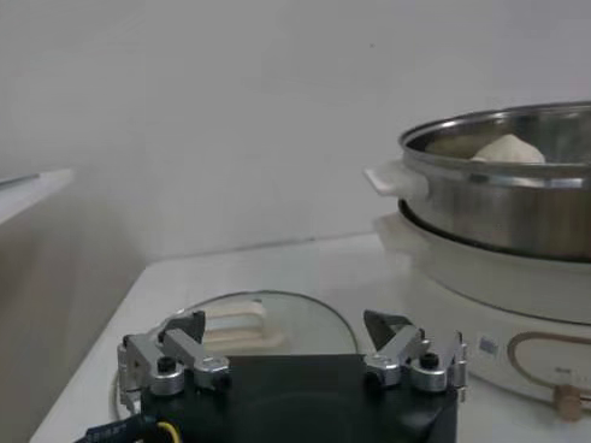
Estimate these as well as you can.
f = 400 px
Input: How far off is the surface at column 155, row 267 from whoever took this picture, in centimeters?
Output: approximately 72.2 cm
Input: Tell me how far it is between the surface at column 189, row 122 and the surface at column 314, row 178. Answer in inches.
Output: approximately 9.4 in
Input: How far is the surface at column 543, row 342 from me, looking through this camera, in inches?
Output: approximately 13.2 in
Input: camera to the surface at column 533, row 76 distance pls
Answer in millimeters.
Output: approximately 678 mm
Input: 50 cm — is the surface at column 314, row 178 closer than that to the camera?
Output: no
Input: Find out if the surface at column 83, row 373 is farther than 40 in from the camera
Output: no
